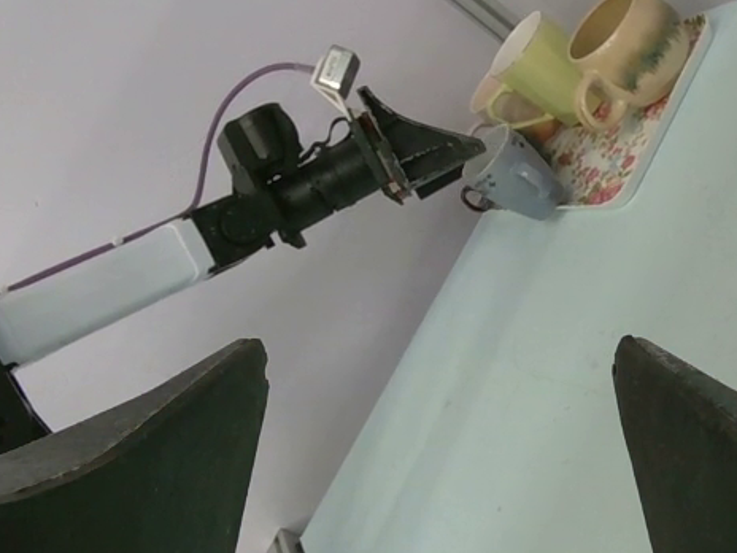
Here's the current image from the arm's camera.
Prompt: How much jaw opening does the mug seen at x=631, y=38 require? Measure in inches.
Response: 4.1 inches.

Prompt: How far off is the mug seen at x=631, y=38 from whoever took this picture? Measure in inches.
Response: 23.3 inches.

